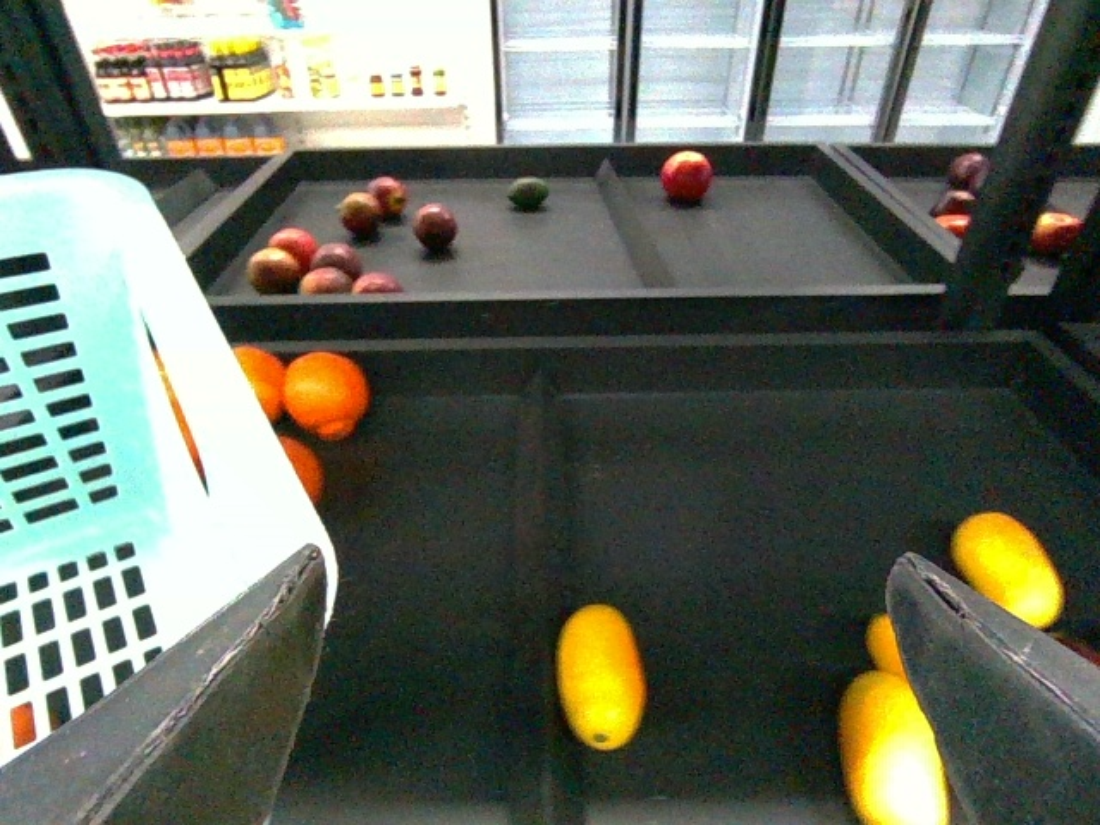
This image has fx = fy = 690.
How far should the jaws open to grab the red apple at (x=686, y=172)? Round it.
9 cm
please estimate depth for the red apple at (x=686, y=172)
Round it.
114 cm
